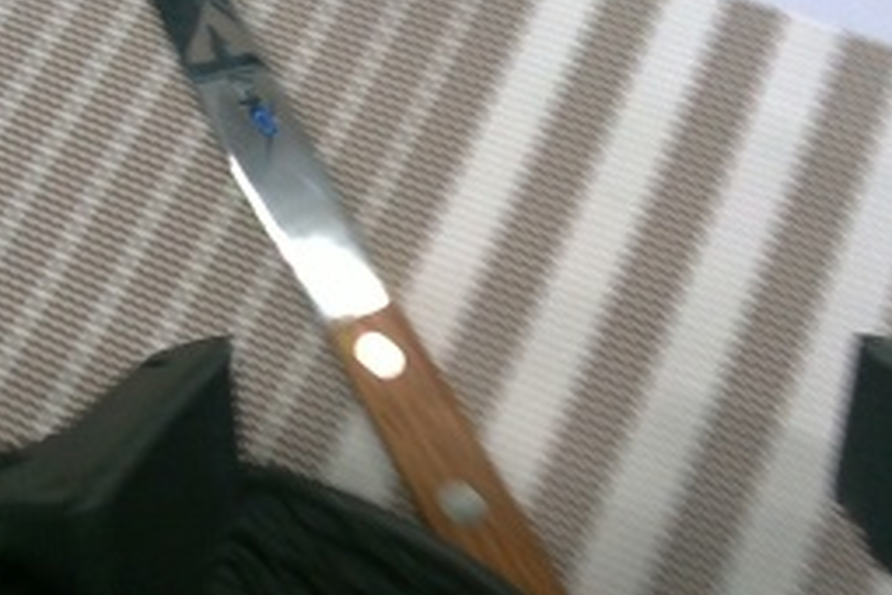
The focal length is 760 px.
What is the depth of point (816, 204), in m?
0.137
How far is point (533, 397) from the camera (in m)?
0.133
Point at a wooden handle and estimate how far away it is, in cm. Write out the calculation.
Position in the image: (466, 502)
Edges: (422, 510), (491, 469)
Span in the image = √((491 − 422)² + (510 − 469)²) = 80 px
Physical span ≈ 1.4 cm
Distance = focal length × physical span / span in the image = 760 × 1.4 / 80 = 13.3 cm
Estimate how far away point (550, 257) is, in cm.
13.7
